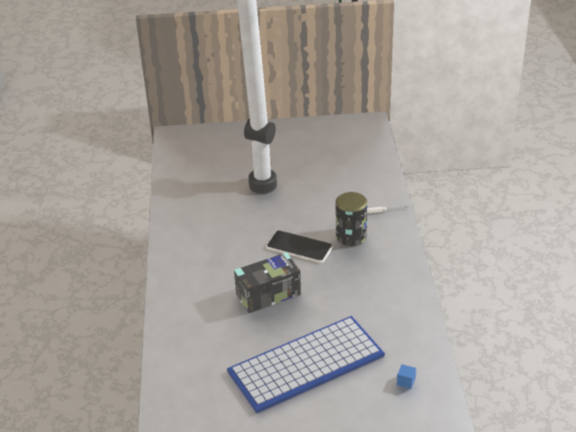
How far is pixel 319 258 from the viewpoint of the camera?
2351 mm

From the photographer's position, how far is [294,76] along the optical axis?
275.6 cm

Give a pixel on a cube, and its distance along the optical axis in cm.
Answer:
(406, 376), 202.8 cm

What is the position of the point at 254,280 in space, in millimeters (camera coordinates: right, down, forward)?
(-73, 139, 2202)

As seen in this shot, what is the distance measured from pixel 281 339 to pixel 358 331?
165 millimetres

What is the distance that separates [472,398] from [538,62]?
193.4 cm

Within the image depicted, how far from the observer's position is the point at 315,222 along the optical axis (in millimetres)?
2469

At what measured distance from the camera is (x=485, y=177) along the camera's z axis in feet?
12.121

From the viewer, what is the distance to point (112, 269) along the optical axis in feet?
11.025

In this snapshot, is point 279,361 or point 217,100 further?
point 217,100

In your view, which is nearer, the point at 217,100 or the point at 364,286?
the point at 364,286

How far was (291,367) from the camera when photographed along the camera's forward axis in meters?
2.075

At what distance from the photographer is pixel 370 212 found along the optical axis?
8.148 ft

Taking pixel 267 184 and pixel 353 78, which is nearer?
pixel 267 184

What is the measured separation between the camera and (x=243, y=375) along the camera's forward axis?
2.062 m

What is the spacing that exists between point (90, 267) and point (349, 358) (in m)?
1.504

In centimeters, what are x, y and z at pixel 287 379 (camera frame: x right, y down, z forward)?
(-0.1, 32.8, 205.1)

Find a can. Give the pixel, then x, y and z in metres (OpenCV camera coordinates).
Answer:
(351,219), at (0.146, 0.007, 2.341)

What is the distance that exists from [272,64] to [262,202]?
417mm
